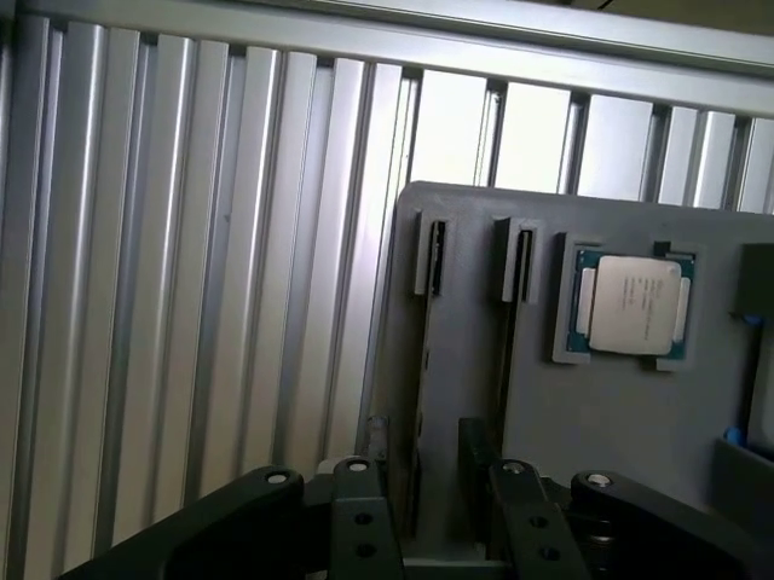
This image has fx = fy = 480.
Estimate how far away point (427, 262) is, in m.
0.197
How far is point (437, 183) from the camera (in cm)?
21.4
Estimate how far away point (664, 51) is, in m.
0.218
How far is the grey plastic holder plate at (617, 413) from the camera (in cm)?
22.8
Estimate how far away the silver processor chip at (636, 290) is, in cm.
20.5
